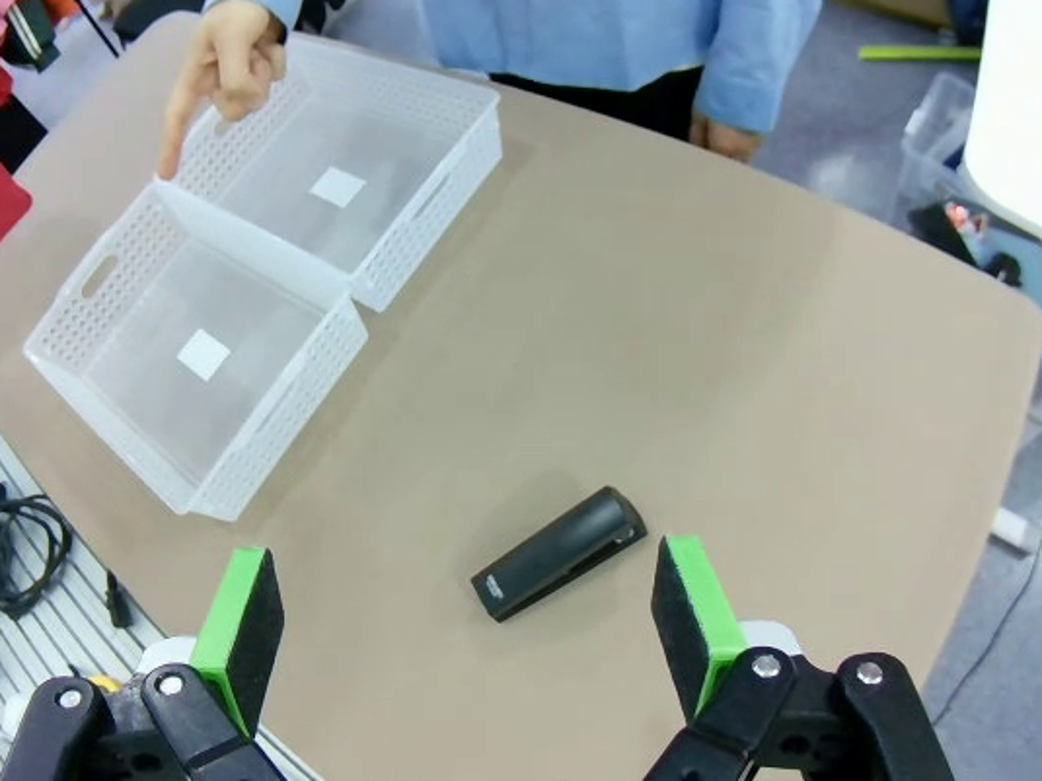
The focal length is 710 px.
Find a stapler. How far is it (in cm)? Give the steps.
Pixel: (556, 554)
Edge pixels: (481, 601), (632, 507)
Span in the image = sqrt((632 - 481)^2 + (601 - 507)^2) = 178 px
Real span ≈ 11.4 cm
Depth = focal length * real span / span in the image = 710 * 11.4 / 178 = 45.5 cm
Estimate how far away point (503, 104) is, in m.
0.67
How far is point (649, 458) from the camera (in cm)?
48.7
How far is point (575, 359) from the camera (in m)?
0.54
